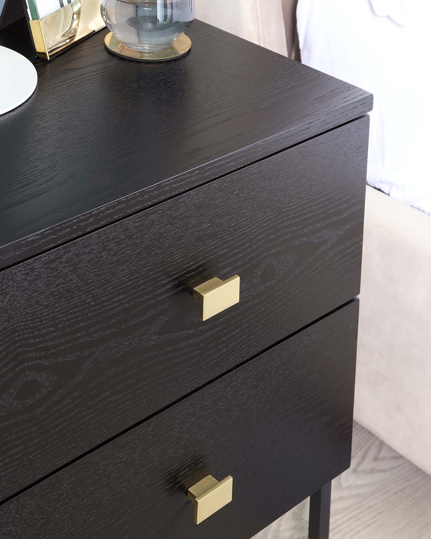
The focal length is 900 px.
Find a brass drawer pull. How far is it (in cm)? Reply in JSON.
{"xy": [210, 496], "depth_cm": 89.4}
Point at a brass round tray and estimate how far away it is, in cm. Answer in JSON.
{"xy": [149, 56], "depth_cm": 92.1}
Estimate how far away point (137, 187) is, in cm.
73.9
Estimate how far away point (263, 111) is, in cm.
82.7
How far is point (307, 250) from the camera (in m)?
0.881
